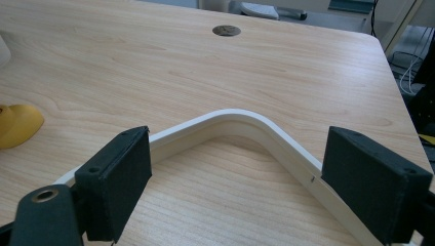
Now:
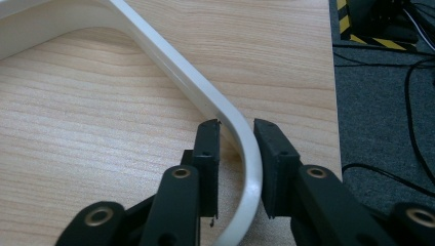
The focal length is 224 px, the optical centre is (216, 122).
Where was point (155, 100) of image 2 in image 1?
[294, 206]
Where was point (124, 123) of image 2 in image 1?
[274, 224]
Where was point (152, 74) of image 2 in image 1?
[286, 181]
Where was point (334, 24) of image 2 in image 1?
hidden
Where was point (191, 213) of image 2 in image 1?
on the gripper
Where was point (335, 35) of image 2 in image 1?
hidden
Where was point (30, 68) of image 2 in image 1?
[191, 164]
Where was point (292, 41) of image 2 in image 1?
hidden
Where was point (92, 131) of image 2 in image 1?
[250, 228]
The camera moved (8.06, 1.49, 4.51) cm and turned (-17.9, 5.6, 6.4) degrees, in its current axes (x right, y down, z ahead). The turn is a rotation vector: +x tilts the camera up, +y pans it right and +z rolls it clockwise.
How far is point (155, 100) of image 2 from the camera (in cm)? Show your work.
Same point in image 1: (294, 206)
Lens distortion: small
Without the rotation = (294, 206) rotated by (17.9, -5.6, -6.4) degrees = (271, 124)
Parallax in x = 271 − 155 = 116 px
Pixels from centre = 271 − 216 = 55 px
Depth = (focal length × move right − pixels from centre × move ahead) ÷ parallax = (224 × 8.06 − 55 × 4.51) ÷ 116 = (1805.44 − 248.05) ÷ 116 = 1557.39 ÷ 116 = 13.4 cm
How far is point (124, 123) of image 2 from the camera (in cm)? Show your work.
Same point in image 1: (274, 224)
Lens distortion: small
Without the rotation = (274, 224) rotated by (17.9, -5.6, -6.4) degrees = (254, 142)
Parallax in x = 254 − 124 = 130 px
Pixels from centre = 254 − 216 = 38 px
Depth = (focal length × move right − pixels from centre × move ahead) ÷ parallax = (224 × 8.06 − 38 × 4.51) ÷ 130 = (1805.44 − 171.38) ÷ 130 = 1634.06 ÷ 130 = 12.6 cm
